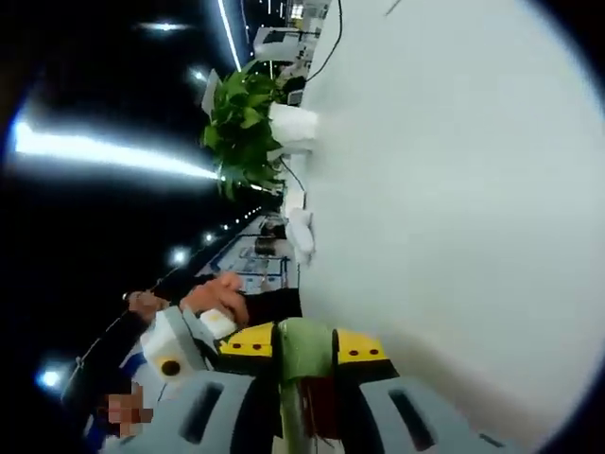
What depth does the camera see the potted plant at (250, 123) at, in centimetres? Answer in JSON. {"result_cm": 35.4}
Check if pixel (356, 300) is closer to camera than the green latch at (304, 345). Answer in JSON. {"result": false}
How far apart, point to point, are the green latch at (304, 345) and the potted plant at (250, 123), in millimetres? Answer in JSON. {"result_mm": 408}
